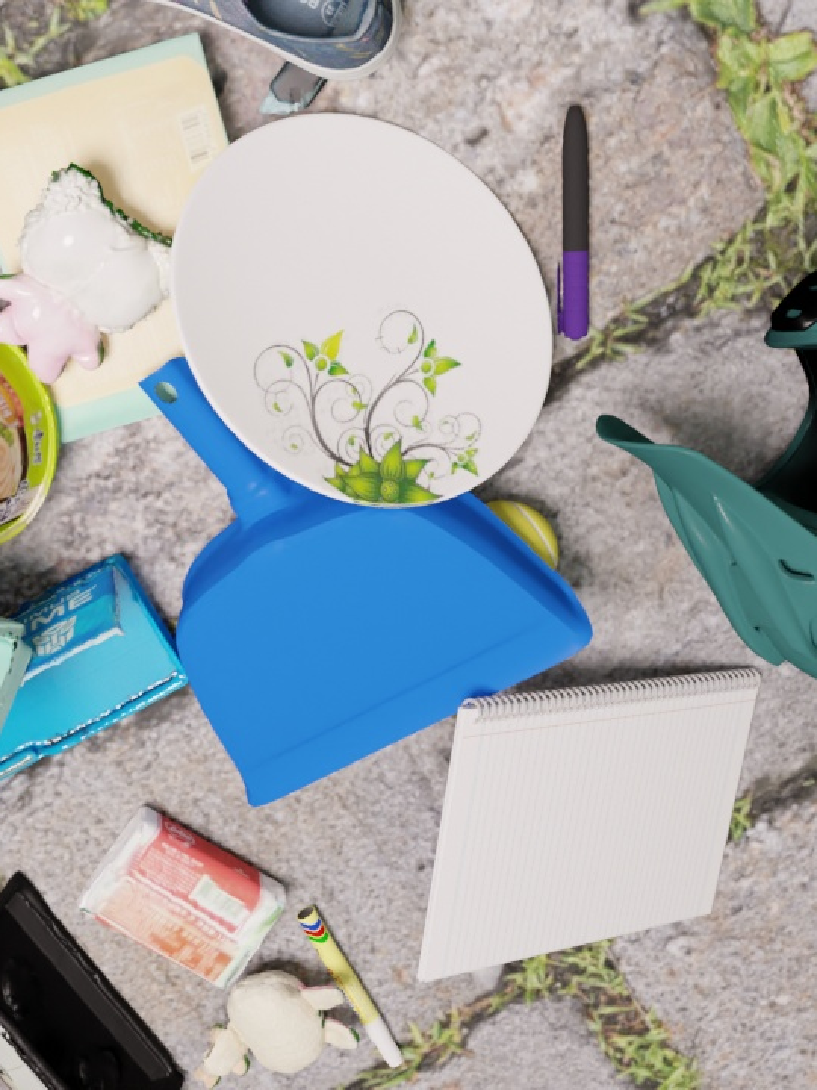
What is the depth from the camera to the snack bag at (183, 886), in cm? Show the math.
Opposite edges: (108, 852), (263, 942)
Actual size across the line of sight ≈ 11.5 cm
Size in pixels = √((263 - 108)² + (942 - 852)²) = 179 px
Focal length ≈ 1390 px
Depth = focal length × actual size / size in pixels = 1390 × 11.5 / 179 = 89.3 cm
